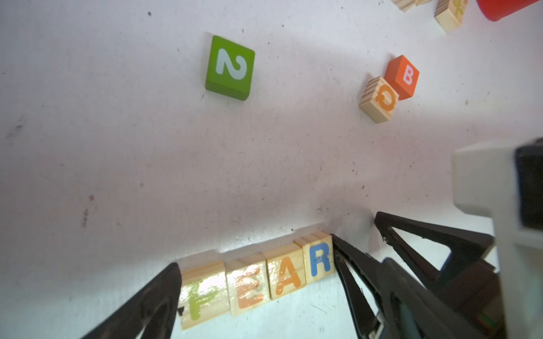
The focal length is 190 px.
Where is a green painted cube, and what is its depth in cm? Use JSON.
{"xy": [229, 78], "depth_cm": 12.7}
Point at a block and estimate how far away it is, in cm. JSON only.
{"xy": [315, 244], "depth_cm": 15.4}
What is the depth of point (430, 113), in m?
0.231
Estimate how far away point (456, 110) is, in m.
0.252
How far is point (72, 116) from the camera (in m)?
0.108
